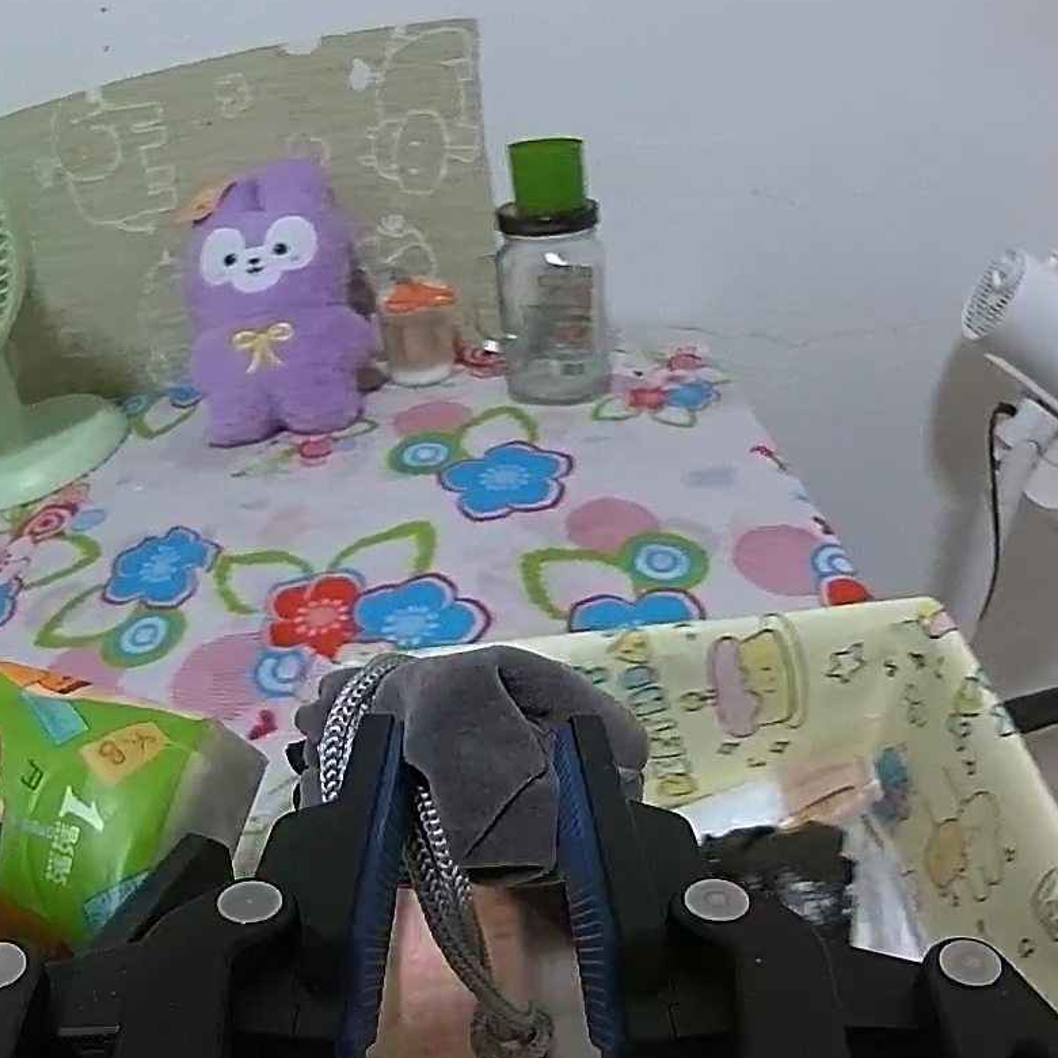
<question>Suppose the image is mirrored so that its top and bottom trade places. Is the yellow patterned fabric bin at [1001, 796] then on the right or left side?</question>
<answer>Right.</answer>
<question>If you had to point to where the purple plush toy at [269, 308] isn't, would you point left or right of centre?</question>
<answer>Right.</answer>
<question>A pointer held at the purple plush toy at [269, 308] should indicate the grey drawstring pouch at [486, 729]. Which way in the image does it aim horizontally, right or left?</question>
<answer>Right.</answer>
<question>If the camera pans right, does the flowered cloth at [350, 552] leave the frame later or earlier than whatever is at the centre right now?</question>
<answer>Earlier.</answer>
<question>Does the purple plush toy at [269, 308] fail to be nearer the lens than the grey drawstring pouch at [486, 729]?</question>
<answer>Yes.</answer>
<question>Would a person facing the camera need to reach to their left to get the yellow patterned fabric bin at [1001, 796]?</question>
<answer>Yes.</answer>
